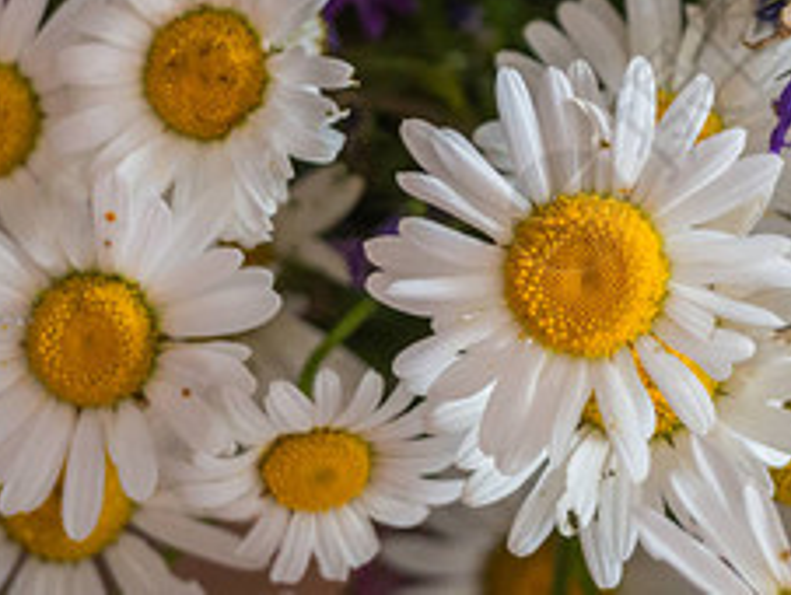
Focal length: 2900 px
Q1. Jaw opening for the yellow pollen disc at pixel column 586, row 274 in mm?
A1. 17 mm.

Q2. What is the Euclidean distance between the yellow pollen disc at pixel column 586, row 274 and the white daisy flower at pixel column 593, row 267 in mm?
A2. 1 mm.

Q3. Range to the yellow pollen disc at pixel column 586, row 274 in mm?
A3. 301 mm.

